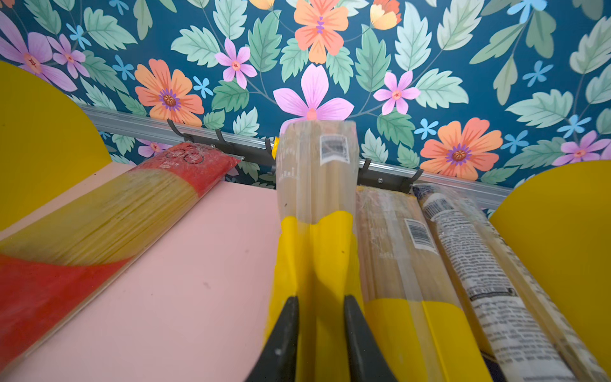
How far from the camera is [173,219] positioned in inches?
7.94

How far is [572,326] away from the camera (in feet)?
0.573

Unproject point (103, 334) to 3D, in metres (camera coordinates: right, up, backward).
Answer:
(-0.142, -0.092, -0.140)

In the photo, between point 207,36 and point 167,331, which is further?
point 207,36

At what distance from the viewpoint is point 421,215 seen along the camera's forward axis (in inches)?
9.33

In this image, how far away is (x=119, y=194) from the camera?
189mm

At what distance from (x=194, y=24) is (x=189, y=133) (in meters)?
0.150

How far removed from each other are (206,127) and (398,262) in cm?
38.3

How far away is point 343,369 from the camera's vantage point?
7.2cm

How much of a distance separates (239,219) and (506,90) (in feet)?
1.246

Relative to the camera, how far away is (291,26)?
284mm

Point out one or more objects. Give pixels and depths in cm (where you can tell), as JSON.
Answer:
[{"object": "yellow-ended bag", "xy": [396, 251], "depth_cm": 18.8}, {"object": "clear labelled bag", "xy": [480, 264]}, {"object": "held bag", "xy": [318, 198]}]

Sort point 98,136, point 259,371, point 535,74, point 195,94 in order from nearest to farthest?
point 259,371
point 98,136
point 535,74
point 195,94

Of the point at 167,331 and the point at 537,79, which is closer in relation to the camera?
the point at 167,331

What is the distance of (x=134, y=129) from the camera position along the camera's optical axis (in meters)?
0.382

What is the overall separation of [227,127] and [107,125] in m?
0.220

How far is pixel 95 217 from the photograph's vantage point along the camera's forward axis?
0.548ft

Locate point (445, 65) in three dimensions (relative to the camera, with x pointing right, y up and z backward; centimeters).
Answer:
(16.8, 14.8, -28.5)
